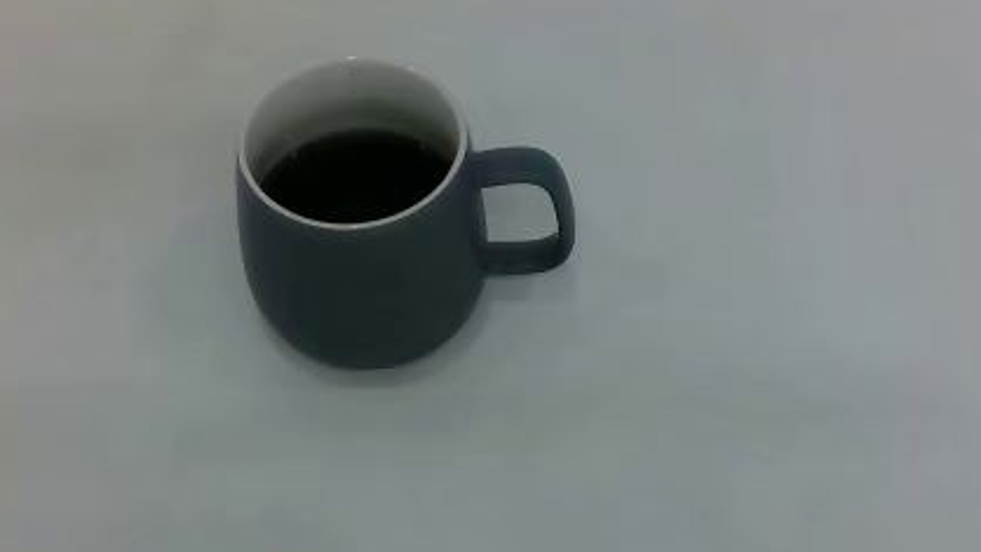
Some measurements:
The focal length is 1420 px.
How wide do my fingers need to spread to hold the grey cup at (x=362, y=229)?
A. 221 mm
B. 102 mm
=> B
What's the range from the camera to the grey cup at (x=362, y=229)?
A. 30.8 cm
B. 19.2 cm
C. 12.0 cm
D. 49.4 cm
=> D
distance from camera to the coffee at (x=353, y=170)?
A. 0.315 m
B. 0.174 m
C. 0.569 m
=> C
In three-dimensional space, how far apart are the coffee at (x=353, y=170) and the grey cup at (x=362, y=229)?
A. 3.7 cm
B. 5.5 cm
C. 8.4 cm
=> C
